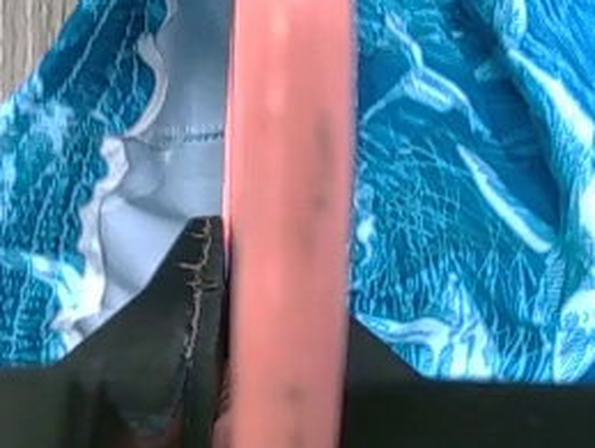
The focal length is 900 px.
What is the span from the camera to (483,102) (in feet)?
0.878

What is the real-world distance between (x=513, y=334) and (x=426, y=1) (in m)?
0.101

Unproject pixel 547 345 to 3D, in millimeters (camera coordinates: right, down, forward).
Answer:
(71, 34, 262)

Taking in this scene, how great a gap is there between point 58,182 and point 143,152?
0.027m

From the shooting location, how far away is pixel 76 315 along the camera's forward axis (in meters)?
0.263

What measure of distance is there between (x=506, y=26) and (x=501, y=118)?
0.027 metres

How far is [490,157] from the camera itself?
0.267 meters

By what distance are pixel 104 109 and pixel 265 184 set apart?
204 mm

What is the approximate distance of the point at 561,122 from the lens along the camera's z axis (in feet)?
0.857

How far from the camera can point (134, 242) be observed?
269 mm

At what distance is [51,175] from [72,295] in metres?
0.036

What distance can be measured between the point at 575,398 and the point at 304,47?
31 millimetres

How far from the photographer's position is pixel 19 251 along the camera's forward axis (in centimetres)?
24.9

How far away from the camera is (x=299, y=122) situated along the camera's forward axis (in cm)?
5.8

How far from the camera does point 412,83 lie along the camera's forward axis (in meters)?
0.262

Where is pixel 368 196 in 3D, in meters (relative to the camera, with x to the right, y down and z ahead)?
(0.021, -0.009, 0.272)

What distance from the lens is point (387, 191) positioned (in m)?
0.271

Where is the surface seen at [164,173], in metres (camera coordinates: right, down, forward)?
(-0.040, -0.015, 0.267)
